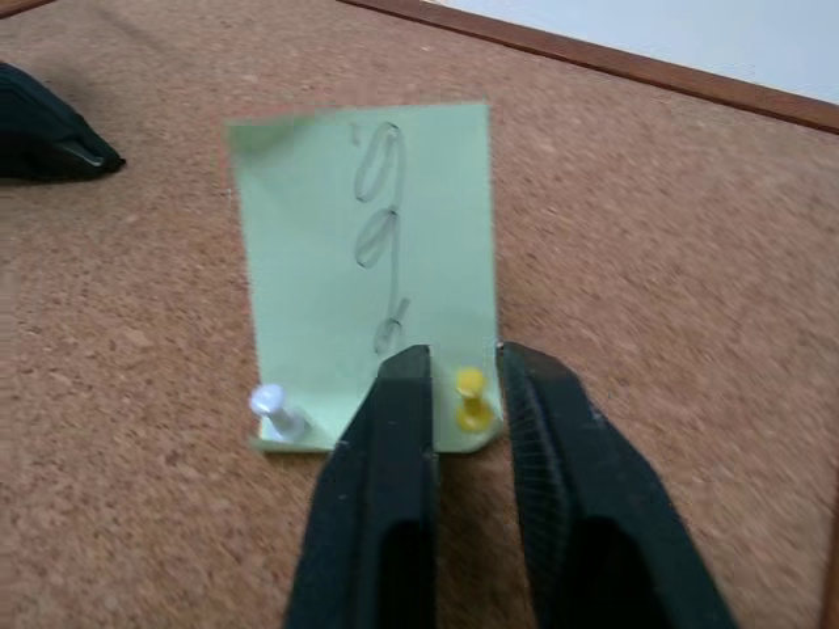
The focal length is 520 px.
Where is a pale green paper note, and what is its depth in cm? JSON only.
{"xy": [321, 304], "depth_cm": 10.6}
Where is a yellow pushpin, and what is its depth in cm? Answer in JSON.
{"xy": [473, 413], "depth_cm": 10.4}
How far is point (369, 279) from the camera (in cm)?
10.6
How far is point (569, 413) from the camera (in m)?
0.073
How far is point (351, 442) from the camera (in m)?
0.071
